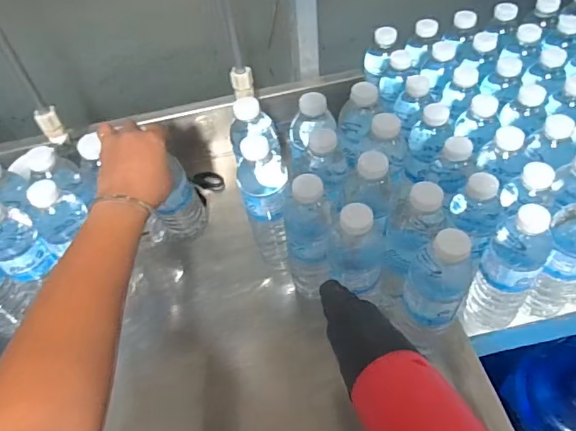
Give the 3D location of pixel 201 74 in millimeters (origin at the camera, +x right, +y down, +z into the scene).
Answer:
(-141, -230, 791)

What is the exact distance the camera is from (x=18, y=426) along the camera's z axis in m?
0.275

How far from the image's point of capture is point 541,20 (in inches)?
28.89

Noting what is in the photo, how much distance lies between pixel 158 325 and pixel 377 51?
517 mm

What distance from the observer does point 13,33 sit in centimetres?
71.3

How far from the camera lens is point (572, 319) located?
0.649m

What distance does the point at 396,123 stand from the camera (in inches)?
20.77

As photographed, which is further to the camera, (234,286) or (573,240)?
(234,286)

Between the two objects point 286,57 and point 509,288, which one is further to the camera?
point 286,57

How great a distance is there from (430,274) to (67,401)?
0.330 m

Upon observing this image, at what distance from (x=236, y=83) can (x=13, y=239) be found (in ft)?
1.052

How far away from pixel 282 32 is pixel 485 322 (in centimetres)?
52.3

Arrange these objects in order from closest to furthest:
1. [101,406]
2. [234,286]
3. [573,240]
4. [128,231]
[101,406] < [128,231] < [573,240] < [234,286]

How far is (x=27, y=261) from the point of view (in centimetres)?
54.8

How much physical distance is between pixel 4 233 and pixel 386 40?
1.861 ft

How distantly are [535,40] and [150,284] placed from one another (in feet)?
2.112

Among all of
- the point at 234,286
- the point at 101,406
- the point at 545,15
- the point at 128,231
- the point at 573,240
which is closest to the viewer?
the point at 101,406

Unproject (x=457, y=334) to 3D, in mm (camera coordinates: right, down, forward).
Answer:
(199, 140, 571)

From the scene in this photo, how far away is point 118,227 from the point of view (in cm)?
40.0

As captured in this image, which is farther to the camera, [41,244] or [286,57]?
[286,57]

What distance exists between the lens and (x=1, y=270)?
0.561 m

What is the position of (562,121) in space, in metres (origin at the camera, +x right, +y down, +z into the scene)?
(0.316, -0.108, 0.561)

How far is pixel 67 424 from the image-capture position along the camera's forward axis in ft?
0.968
